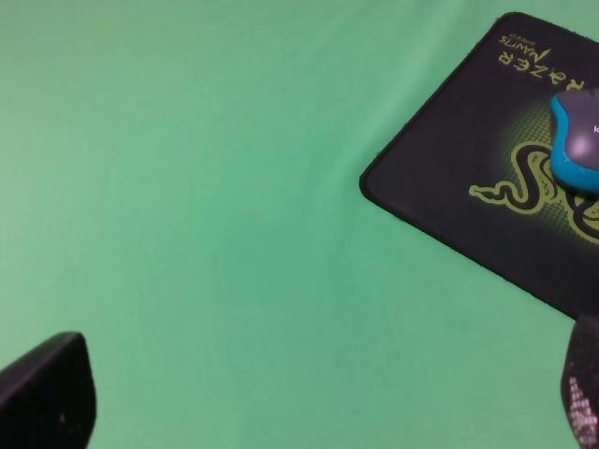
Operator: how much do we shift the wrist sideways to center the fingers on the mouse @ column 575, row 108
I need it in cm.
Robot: right 19.7 cm
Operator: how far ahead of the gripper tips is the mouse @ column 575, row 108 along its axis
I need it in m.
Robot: 0.317 m
